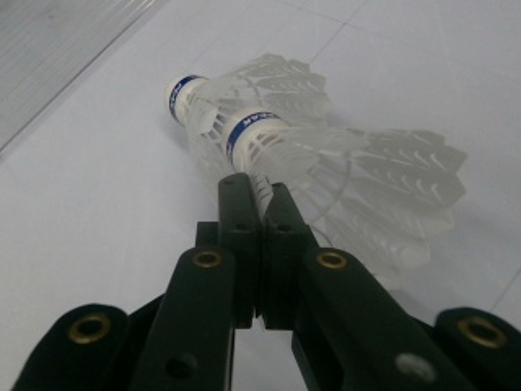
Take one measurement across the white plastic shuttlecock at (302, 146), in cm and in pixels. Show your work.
Actual span ≈ 12.4 cm
Edge pixels: (184, 78), (445, 229)
Span in pixels = √((445 − 184)² + (229 − 78)²) = 302 px
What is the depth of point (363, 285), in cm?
6.4
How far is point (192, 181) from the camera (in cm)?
17.4
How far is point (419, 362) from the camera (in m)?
0.047
